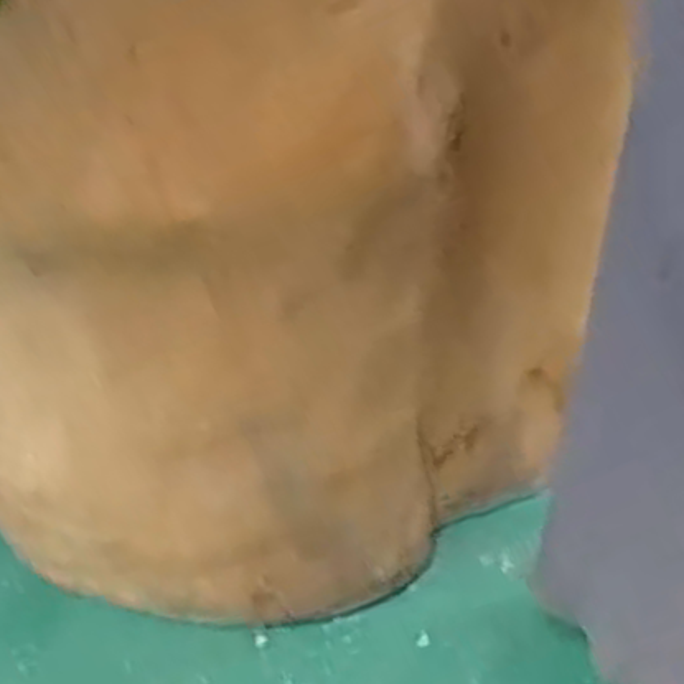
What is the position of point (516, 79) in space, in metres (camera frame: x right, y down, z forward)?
(0.073, -0.108, 0.539)

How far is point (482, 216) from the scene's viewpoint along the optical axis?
23.10 inches

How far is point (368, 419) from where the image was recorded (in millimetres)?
578

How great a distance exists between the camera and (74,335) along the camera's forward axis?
528 mm

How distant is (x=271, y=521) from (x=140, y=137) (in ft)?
0.640

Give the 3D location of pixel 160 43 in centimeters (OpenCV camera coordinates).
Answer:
(-5.8, -9.7, 44.8)

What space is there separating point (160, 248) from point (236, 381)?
2.87 inches

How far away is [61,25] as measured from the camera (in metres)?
0.442

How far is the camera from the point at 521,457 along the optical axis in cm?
66.4

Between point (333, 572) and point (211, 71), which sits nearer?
point (211, 71)

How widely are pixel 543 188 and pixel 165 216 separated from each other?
0.187 m

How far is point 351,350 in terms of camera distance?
554mm

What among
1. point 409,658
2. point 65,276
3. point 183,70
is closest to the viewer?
point 183,70

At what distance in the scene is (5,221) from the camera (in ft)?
1.614

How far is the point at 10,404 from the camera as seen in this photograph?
1.854ft

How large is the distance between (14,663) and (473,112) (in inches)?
13.34

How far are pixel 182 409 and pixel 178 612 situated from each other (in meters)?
0.131

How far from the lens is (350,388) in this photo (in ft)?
1.853

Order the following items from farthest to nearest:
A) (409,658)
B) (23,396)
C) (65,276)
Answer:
1. (409,658)
2. (23,396)
3. (65,276)

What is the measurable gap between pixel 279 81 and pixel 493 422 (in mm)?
239

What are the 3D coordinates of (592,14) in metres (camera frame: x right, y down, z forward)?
(0.104, -0.134, 0.533)

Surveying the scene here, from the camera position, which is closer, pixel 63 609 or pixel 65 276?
pixel 65 276
